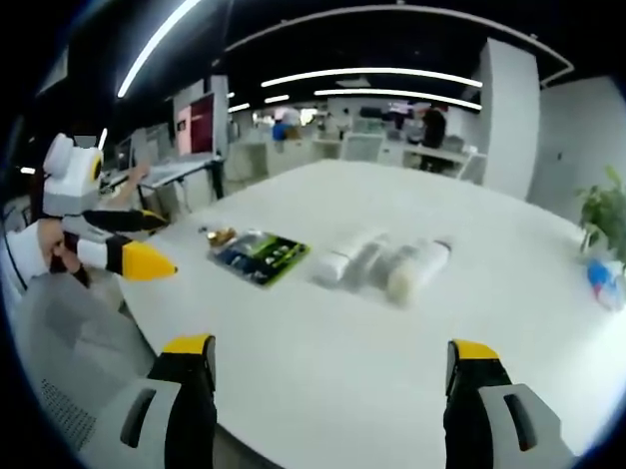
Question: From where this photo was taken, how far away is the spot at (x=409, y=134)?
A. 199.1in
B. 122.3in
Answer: B

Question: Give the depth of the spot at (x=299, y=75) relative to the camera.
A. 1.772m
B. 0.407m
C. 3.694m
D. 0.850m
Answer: C

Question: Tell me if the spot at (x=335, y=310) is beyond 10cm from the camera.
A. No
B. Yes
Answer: B

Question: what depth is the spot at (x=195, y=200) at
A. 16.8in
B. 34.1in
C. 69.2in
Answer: C

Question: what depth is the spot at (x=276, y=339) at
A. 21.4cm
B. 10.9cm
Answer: A

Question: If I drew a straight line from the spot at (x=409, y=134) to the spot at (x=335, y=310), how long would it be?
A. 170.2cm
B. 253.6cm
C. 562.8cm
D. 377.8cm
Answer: D

